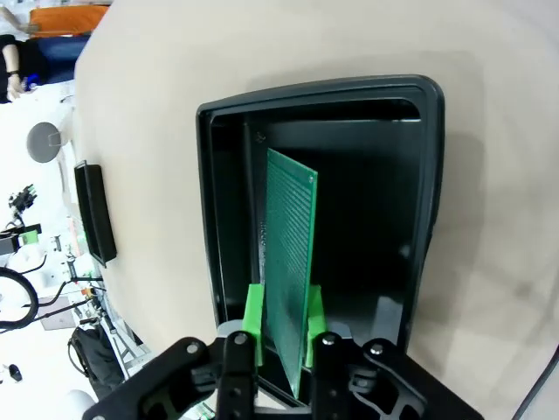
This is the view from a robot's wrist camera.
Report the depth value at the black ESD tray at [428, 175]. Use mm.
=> 95
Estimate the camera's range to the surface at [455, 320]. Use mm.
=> 125
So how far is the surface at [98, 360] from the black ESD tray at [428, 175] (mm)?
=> 1976
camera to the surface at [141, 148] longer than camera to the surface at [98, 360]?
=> no
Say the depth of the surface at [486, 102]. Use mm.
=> 96
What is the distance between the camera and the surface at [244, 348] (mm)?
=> 101
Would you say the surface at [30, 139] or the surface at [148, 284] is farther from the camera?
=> surface at [30, 139]
